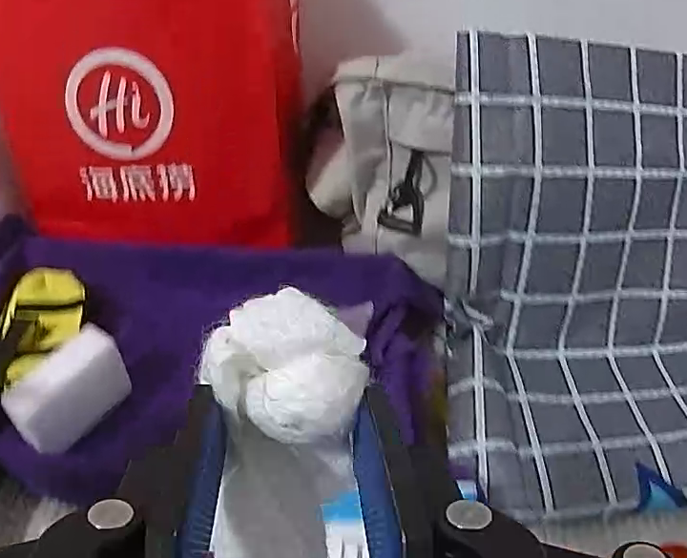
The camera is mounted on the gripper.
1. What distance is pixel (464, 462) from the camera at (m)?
~0.314 m
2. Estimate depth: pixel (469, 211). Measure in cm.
~34.9 cm
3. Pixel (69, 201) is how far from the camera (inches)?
~17.4 in
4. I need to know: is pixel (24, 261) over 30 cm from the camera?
yep
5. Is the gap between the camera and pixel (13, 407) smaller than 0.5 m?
yep
